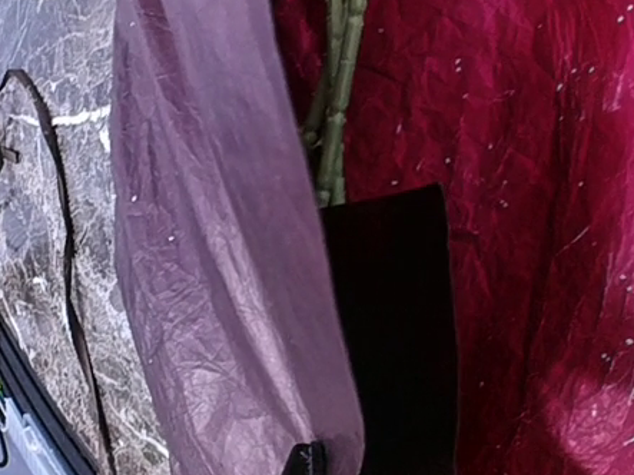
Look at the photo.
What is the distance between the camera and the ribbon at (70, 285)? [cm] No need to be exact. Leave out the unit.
27

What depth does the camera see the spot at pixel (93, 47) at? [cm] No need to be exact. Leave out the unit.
25

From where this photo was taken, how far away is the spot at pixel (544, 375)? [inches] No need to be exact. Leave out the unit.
4

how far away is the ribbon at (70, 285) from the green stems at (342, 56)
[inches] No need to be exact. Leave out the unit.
9

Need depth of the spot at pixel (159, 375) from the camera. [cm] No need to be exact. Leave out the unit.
20

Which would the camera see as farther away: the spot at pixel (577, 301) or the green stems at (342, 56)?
green stems at (342, 56)

